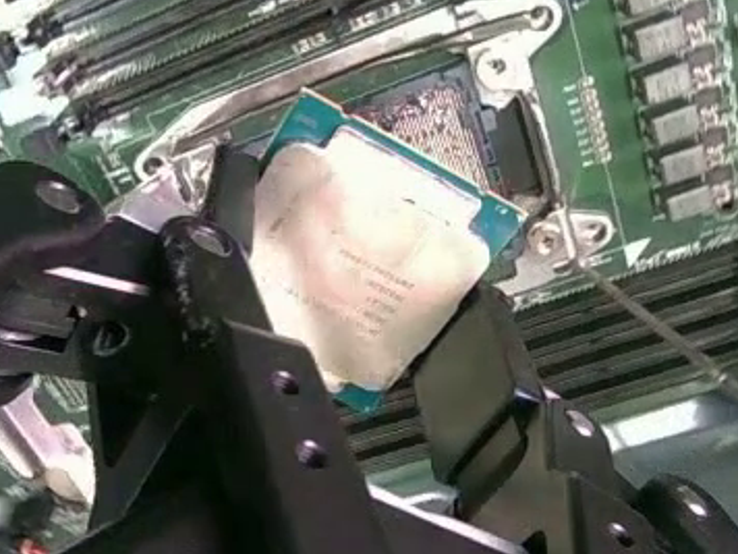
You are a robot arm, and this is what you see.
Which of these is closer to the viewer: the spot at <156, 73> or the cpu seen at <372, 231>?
Depth-wise, of the spot at <156, 73> and the cpu seen at <372, 231>, the nearer is the cpu seen at <372, 231>.
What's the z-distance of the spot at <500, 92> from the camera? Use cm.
The z-distance from the camera to the spot at <500, 92> is 19.0 cm.
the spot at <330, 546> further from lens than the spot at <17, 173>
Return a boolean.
false
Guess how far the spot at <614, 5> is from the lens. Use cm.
The spot at <614, 5> is at a depth of 18.5 cm.
